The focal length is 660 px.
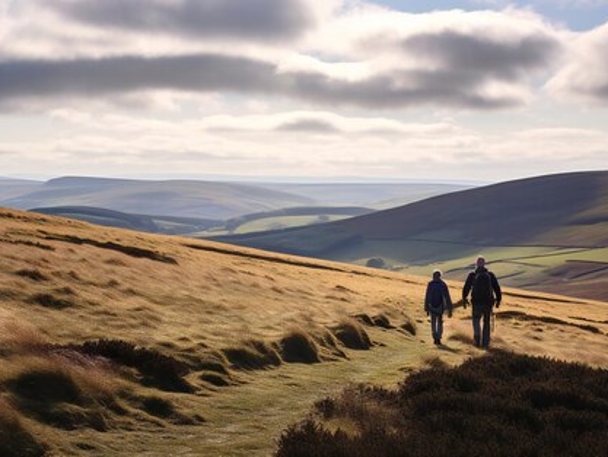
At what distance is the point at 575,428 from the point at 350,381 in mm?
6608

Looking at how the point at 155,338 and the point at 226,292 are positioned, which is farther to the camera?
the point at 226,292

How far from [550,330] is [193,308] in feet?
76.2

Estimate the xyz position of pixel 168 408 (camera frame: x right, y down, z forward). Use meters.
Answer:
(-2.57, 3.40, 12.45)

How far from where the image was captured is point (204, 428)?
11.7 meters

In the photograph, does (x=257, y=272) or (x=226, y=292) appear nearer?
(x=226, y=292)

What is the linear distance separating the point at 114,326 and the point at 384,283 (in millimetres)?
49470

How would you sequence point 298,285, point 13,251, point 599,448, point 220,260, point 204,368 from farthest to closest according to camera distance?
point 220,260 → point 298,285 → point 13,251 → point 204,368 → point 599,448

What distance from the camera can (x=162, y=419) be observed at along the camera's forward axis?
11.9 metres

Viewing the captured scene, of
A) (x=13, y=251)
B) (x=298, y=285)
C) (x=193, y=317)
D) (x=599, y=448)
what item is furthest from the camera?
(x=298, y=285)

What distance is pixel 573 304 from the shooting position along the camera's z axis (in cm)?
7599

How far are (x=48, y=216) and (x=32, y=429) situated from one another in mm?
57740

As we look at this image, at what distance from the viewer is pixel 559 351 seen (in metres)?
29.2

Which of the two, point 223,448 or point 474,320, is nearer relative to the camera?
point 223,448

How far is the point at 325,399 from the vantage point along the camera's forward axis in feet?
44.6

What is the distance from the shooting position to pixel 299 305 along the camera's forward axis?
3216cm

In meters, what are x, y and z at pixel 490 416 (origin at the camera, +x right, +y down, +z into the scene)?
(3.32, 3.34, 11.71)

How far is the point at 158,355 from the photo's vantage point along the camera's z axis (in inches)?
589

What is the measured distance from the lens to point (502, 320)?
42.4m

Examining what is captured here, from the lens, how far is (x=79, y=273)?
2687 centimetres

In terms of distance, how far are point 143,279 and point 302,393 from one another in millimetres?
16414

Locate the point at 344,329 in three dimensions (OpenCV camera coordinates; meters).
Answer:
(1.52, 3.74, 24.48)

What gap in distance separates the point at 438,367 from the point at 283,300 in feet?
52.4
